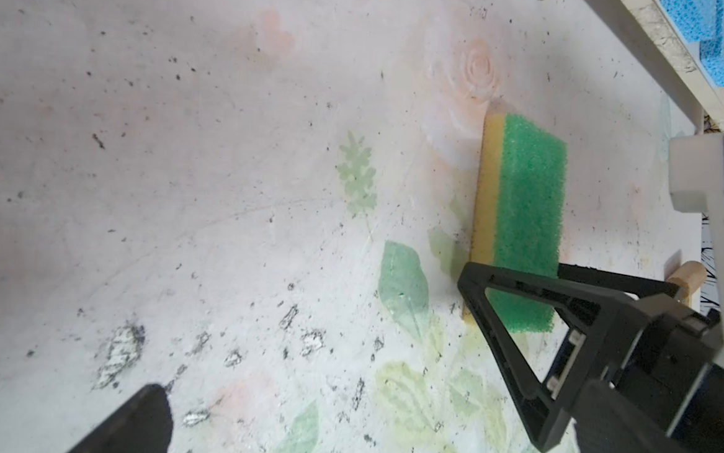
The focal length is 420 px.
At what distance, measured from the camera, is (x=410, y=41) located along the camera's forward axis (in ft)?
0.664

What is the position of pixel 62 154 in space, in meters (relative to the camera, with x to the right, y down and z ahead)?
(-0.085, -0.020, 0.121)

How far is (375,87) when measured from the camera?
19.0 cm

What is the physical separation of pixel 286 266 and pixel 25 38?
0.105m

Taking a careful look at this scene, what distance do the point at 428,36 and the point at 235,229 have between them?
0.446 feet

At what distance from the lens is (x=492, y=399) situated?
26.9cm

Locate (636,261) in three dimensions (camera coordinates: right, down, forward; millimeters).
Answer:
(283, 32, 428)

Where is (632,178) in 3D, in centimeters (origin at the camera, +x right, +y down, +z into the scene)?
(27.4, -4.7, 41.0)

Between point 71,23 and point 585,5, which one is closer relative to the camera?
point 71,23

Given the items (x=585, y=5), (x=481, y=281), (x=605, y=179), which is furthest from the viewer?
(x=605, y=179)

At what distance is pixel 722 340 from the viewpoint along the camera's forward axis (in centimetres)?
16.7

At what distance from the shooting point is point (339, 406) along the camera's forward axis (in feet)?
0.629

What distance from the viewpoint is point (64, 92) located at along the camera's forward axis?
0.119m

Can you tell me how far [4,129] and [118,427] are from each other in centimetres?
8.2

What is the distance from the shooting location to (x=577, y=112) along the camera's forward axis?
12.80 inches

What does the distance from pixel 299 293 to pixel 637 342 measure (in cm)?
13.4

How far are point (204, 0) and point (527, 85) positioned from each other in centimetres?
21.7

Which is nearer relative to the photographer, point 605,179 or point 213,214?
point 213,214

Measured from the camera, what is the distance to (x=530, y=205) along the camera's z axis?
246 millimetres

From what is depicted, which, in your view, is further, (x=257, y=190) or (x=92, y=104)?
(x=257, y=190)

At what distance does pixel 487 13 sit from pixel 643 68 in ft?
0.946

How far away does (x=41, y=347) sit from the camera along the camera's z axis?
12.4 cm

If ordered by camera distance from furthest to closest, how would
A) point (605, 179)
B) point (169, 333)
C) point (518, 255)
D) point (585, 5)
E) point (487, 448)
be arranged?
1. point (605, 179)
2. point (585, 5)
3. point (487, 448)
4. point (518, 255)
5. point (169, 333)
